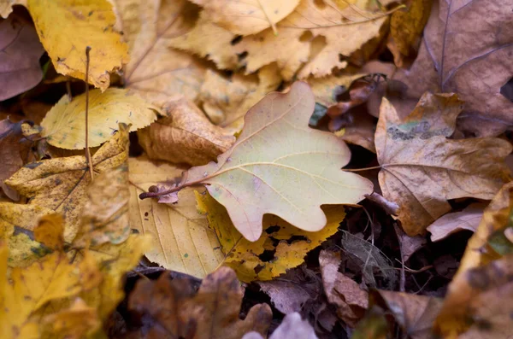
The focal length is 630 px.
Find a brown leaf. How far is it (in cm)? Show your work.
Location: (434, 161)
Edge pixels: (374, 137), (499, 187)
Span in the image = √((499 − 374)² + (187 − 137)²) = 135 px
Real span ≈ 6.0 cm
Distance = focal length × real span / span in the image = 630 × 6.0 / 135 = 28.0 cm
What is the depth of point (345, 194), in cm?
26.9
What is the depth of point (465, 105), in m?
0.306
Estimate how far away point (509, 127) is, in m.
0.295
